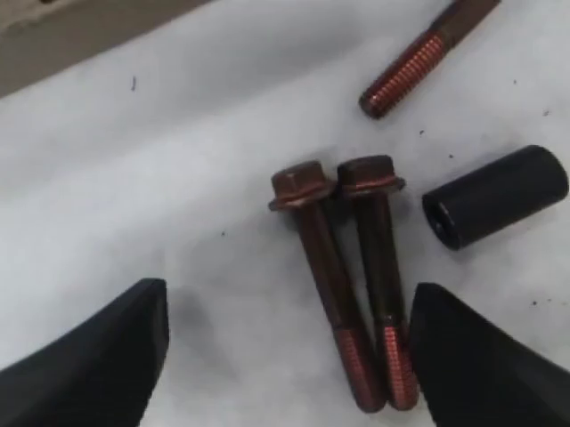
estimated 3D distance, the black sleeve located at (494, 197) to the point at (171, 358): 10.3 centimetres.
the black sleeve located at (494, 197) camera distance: 11.7 centimetres.
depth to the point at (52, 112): 12.9 centimetres.
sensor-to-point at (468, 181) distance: 12.0 centimetres.
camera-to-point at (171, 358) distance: 13.3 centimetres.
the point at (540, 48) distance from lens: 13.2 centimetres.
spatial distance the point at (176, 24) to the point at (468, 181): 9.4 centimetres.
